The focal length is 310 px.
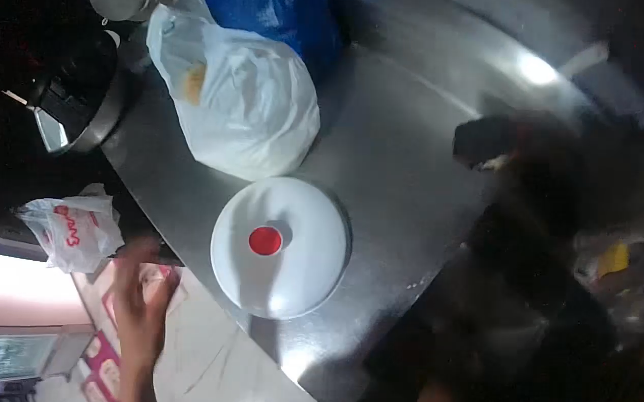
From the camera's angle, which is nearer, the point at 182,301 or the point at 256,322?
the point at 256,322

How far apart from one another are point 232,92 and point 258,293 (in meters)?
0.35

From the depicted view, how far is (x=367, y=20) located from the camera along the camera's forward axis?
55.1cm

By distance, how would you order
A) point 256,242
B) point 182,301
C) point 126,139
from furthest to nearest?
point 182,301 → point 126,139 → point 256,242

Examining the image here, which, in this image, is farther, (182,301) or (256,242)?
(182,301)

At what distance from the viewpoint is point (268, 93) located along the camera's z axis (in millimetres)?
447

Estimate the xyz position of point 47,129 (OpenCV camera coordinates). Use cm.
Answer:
(-74.4, -21.7, 59.7)

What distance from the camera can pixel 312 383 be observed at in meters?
0.51

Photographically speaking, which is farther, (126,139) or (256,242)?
(126,139)

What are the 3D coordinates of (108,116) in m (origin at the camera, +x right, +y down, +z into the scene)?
(-0.677, -0.289, 0.811)

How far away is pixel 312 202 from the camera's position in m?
0.58

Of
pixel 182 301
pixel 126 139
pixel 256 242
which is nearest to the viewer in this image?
pixel 256 242

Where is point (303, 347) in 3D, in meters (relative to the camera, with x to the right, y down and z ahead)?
(-0.031, 0.268, 0.529)

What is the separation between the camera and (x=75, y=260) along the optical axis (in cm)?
70.8

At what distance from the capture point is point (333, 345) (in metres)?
0.52

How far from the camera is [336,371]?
19.97 inches

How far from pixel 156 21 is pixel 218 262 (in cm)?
48.0

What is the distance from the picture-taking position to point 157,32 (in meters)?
0.45

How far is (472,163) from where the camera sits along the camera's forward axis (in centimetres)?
56.6

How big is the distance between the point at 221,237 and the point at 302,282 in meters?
0.18

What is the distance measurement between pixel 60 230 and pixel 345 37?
2.978 ft

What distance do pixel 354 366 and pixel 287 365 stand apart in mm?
126

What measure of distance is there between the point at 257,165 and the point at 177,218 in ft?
0.81
